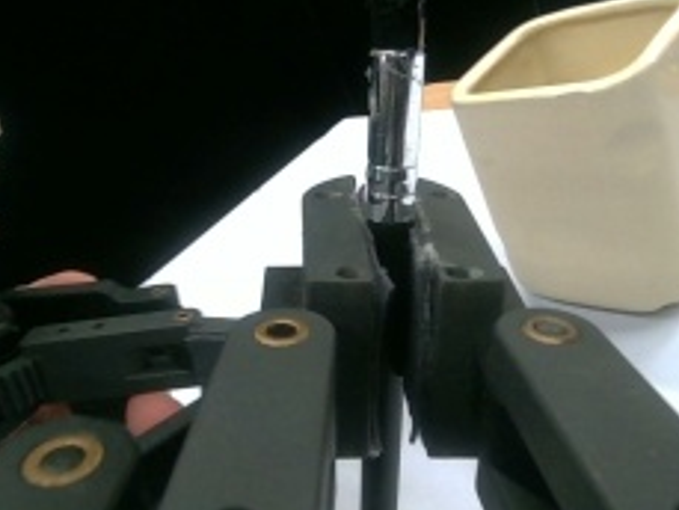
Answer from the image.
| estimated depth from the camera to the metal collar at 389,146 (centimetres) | 9.6 |
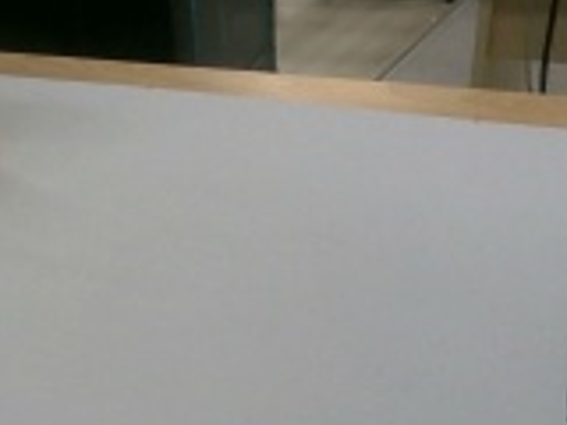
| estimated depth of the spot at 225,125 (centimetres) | 44.2 |
